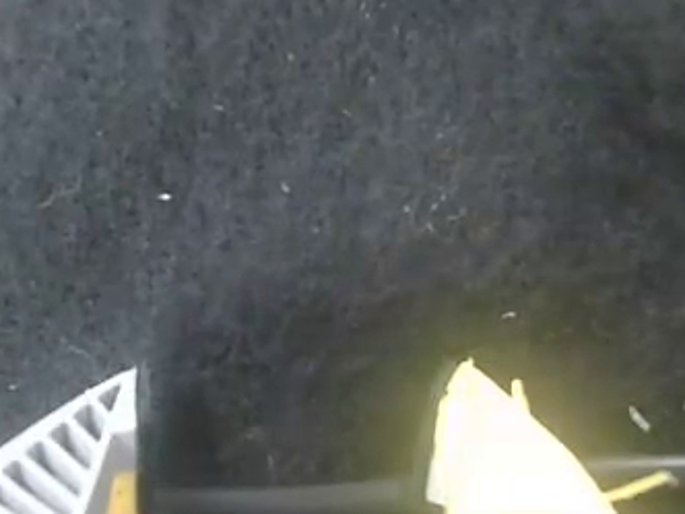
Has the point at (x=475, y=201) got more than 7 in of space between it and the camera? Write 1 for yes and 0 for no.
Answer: 0
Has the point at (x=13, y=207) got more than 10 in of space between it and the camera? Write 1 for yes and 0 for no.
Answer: 0
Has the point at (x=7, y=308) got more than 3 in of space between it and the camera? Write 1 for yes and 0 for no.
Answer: 1
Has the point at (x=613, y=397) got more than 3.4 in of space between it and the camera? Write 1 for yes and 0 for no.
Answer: 1
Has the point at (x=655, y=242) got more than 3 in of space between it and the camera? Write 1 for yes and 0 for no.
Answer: 1
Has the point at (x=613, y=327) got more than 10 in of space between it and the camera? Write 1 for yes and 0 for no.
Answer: 0
